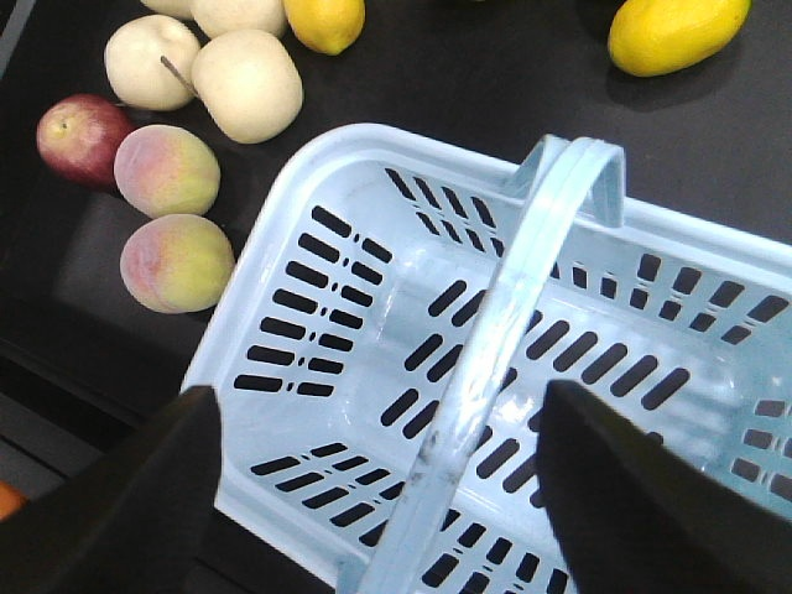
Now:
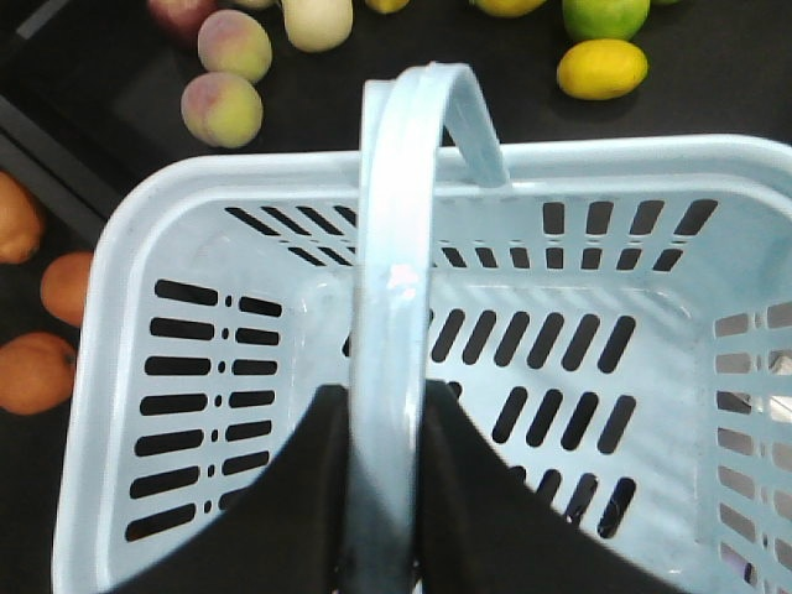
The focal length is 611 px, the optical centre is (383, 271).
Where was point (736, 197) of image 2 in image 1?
out of view
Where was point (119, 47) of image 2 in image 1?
[40, 214]
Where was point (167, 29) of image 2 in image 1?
[77, 180]
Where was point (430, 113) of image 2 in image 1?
moved
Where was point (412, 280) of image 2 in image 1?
moved
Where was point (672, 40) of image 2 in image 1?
out of view
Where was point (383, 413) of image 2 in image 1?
moved
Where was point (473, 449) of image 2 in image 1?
on the gripper
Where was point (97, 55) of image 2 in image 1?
[18, 232]
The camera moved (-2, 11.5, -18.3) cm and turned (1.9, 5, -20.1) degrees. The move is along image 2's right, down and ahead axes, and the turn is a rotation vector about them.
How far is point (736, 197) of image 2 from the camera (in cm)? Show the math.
Same point in image 1: out of view, so can't triangulate
Depth by eye ≈ 19.7 cm
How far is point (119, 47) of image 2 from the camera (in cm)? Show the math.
Same point in image 1: (40, 214)
Lens distortion: small
With the camera's turn undone = (40, 214) rotated by (-1.9, -5, 20.1) degrees = (9, 102)
Shift in x = 9 - 119 = -110 px
Pixels from centre = 9 - 383 = -374 px
Depth = (focal length · move right - pixels from centre · move ahead) / shift = (611 · (-2) - (-374) · (-18.3)) / (-110) = (-1222 - 6844.2) / (-110) = -8066.2 / (-110) = 73.3 cm
